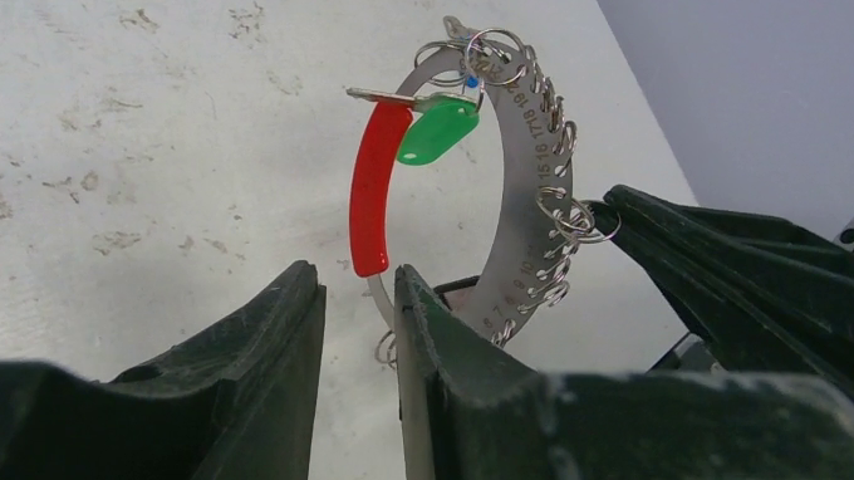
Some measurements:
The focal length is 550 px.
In the real world, how long is the green key? [centimetres]
=> 3.5 centimetres.
